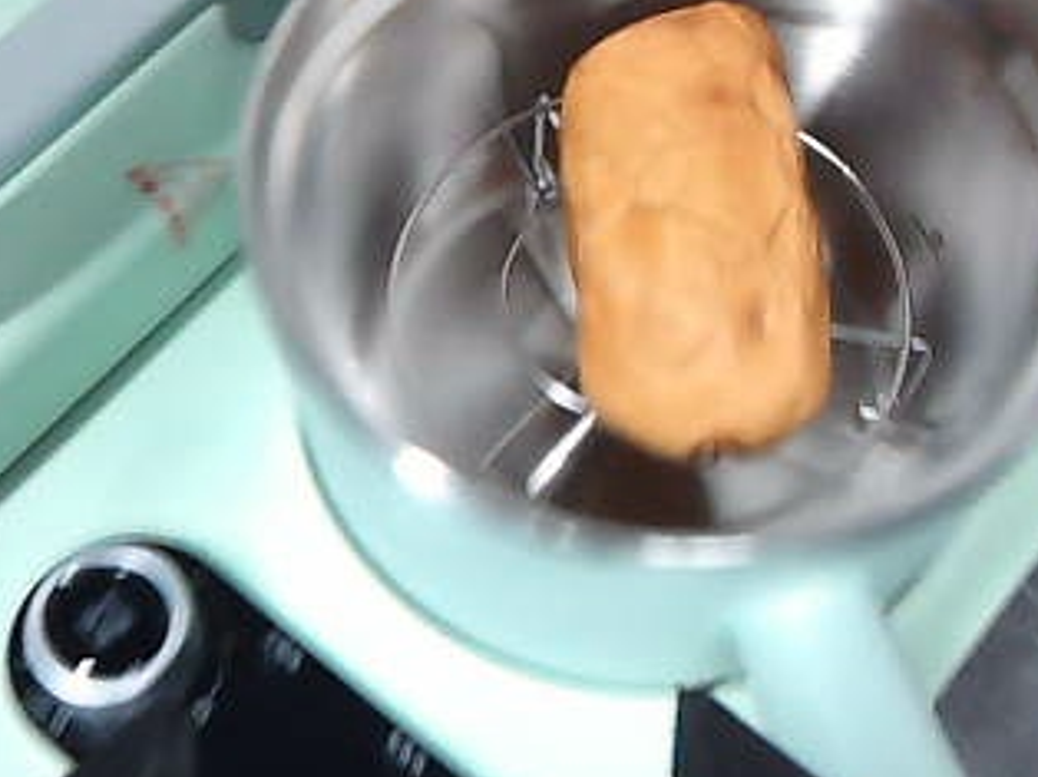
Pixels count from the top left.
How wide does the orange-brown potato measure in centimeters? Number only. 4.4
i need the depth for the orange-brown potato
In centimeters, please. Number only. 26.2
